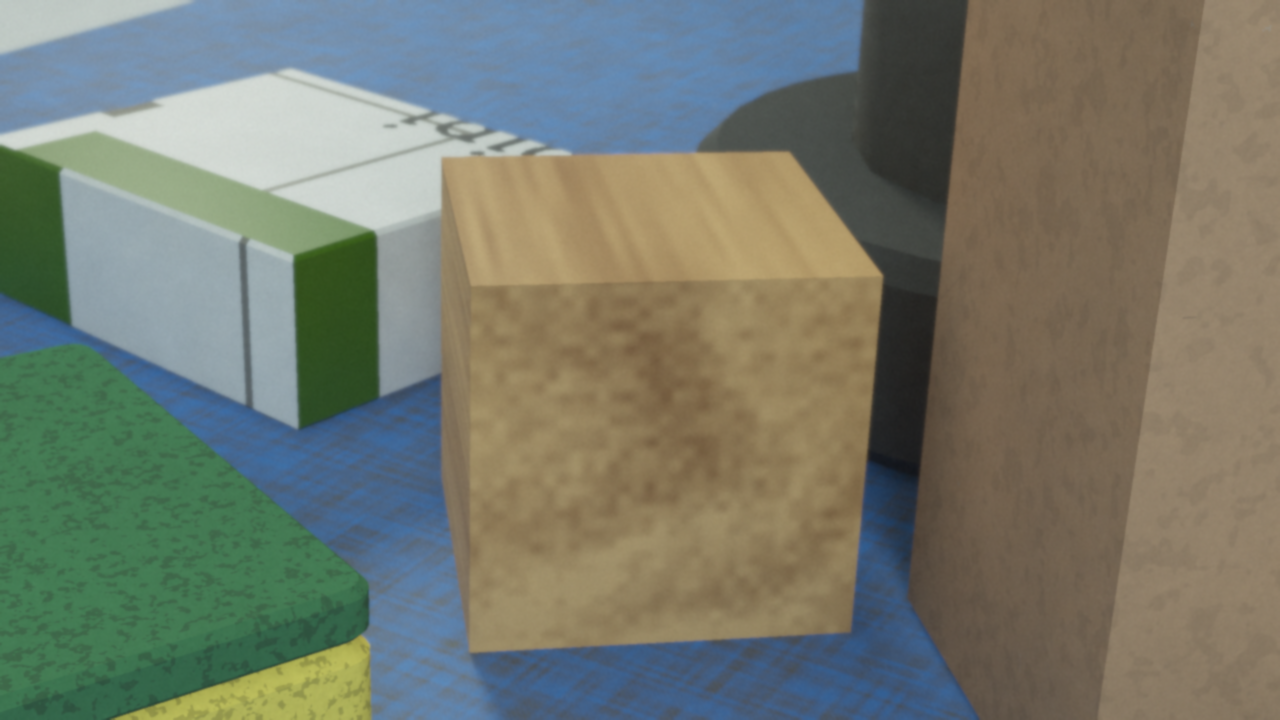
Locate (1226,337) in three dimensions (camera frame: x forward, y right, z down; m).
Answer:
(0.193, 0.056, -0.002)

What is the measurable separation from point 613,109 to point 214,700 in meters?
0.311

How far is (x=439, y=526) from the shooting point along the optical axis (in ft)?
0.938

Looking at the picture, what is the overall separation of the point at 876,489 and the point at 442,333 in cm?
6.9

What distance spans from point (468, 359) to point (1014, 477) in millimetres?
66

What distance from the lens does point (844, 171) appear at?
33.0 cm

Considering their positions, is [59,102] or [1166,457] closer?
[1166,457]

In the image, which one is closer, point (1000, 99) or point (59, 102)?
point (1000, 99)

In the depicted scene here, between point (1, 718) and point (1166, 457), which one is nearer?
point (1, 718)

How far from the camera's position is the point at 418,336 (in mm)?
327

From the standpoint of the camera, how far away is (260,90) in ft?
1.255

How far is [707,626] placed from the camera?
259mm

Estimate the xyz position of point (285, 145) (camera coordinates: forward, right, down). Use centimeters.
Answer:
(35.1, -6.2, -3.8)

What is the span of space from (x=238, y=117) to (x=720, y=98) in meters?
0.161

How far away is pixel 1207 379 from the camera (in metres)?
0.195

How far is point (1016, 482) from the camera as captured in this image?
229 millimetres

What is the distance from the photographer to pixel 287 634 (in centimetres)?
19.0
